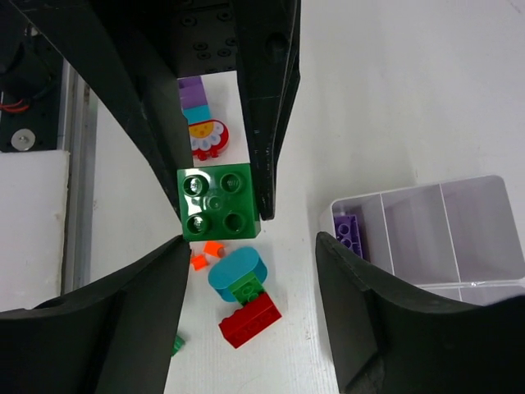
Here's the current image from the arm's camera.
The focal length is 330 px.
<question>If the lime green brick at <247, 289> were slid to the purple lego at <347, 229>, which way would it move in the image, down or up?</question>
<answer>up</answer>
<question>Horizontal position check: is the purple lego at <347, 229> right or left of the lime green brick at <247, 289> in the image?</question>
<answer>right</answer>
